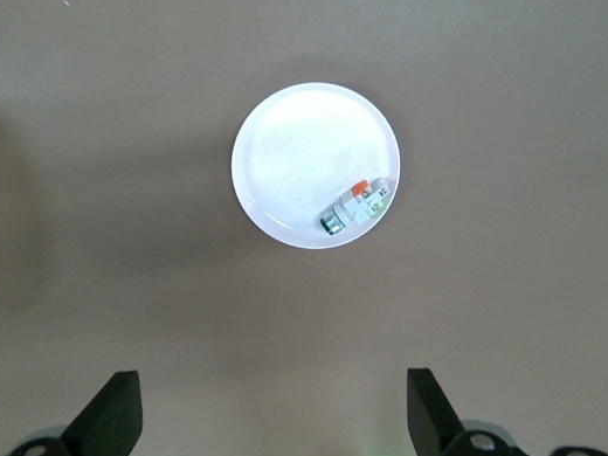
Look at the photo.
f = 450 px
In the camera's picture, would you move the gripper up or down to point at the pink plate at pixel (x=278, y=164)?

up

how far forward along the gripper's pointing direction is the pink plate relative to the finger tips

35.6 cm

